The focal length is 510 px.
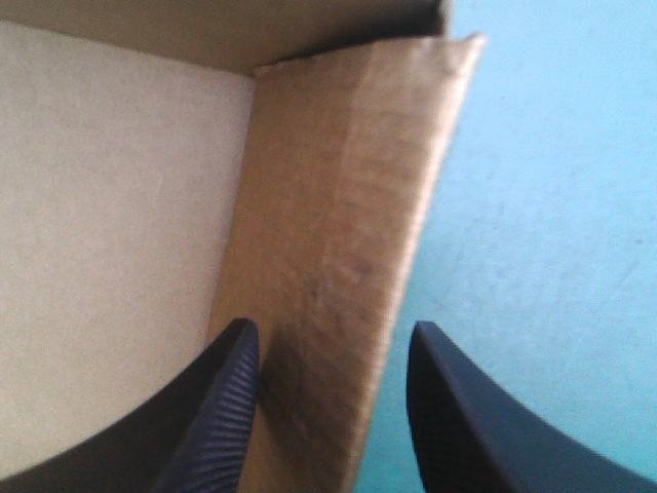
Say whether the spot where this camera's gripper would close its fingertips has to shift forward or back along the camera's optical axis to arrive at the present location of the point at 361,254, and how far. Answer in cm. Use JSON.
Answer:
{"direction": "back", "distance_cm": 2.4}

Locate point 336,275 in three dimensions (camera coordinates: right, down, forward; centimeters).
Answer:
(0.2, 1.1, 10.5)

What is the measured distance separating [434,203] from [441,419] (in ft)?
0.341

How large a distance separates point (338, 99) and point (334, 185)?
19 millimetres

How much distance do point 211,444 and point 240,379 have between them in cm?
2.1

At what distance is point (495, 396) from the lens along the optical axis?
0.283 feet

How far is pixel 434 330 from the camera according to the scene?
0.369ft

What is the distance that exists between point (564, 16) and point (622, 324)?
0.113 m

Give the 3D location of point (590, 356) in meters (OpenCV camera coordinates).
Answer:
(0.099, 0.051, 0.193)

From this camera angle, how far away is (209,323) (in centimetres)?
18.7

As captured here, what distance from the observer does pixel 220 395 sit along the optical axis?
0.086 meters

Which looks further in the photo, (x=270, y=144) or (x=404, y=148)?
(x=270, y=144)

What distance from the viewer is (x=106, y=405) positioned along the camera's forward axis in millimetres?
193

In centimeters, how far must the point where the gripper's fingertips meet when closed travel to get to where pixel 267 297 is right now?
2.6

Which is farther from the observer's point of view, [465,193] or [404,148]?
[465,193]

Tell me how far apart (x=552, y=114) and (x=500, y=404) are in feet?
0.423

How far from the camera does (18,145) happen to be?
179 mm

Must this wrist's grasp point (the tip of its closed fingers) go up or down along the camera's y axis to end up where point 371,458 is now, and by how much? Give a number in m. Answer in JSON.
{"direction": "down", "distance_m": 0.059}

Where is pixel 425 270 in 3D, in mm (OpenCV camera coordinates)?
(36, 18, 188)

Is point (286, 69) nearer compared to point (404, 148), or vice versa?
point (404, 148)

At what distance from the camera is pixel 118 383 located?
0.192 meters

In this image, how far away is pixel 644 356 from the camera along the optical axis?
0.633 feet

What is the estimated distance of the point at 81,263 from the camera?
0.186 m

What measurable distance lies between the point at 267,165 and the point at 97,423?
124 millimetres

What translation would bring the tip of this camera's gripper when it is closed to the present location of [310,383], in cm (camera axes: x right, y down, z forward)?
(-0.5, 0.3, -1.2)
